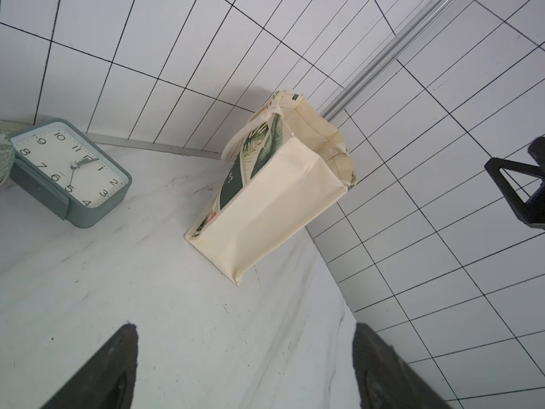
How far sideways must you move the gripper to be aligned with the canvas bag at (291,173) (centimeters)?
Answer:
right: 7.8
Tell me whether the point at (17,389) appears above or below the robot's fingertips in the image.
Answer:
below
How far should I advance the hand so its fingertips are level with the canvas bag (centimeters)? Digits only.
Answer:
28.8
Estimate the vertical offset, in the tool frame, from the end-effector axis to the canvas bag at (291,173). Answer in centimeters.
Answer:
down: 6.7
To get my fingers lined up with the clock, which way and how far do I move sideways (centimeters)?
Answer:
left: 24.6
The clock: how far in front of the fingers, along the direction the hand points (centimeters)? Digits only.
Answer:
27.3
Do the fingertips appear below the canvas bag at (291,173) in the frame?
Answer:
yes
